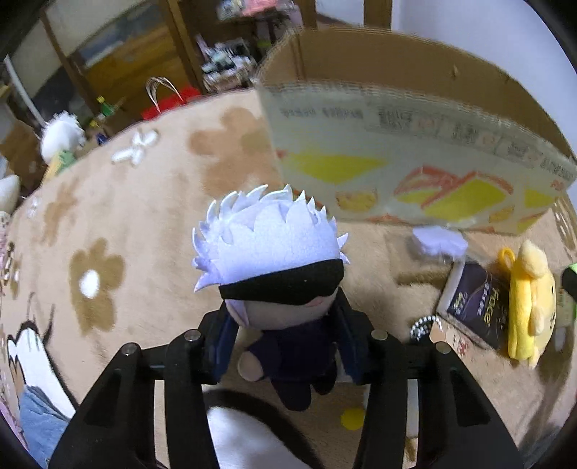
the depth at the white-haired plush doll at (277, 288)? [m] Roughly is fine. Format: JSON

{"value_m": 0.08}

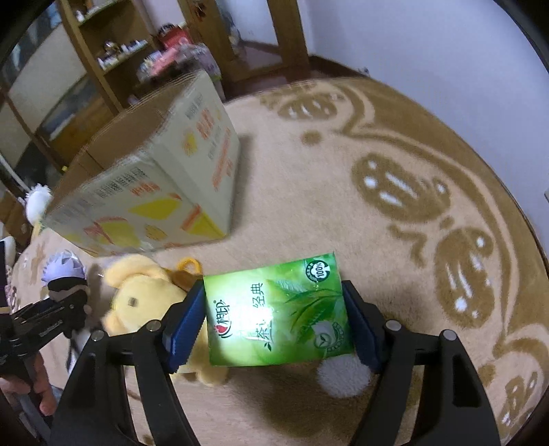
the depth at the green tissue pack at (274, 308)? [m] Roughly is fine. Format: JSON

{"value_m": 0.09}

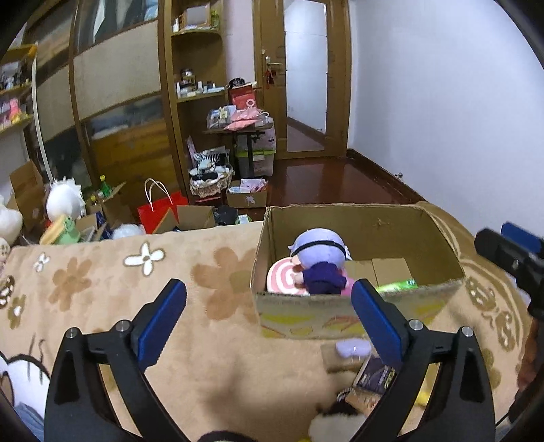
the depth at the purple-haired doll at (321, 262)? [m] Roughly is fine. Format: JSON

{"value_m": 0.23}

